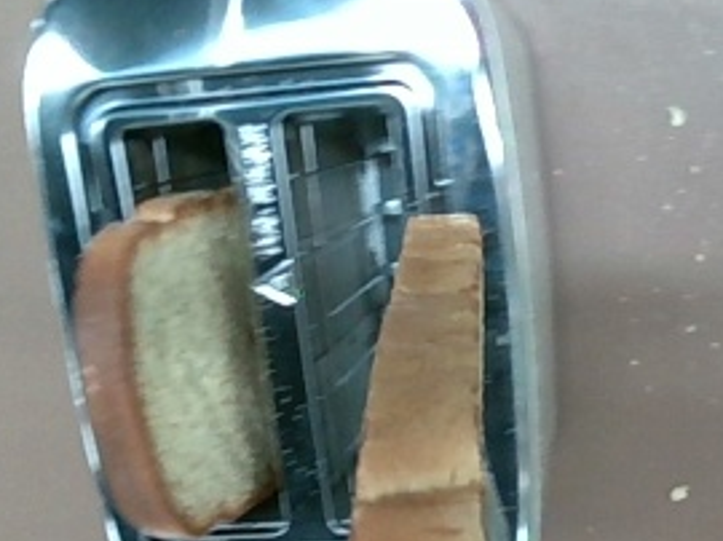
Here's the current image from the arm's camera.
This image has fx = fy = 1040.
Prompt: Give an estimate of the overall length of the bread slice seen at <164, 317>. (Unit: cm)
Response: Roughly 10.4cm.

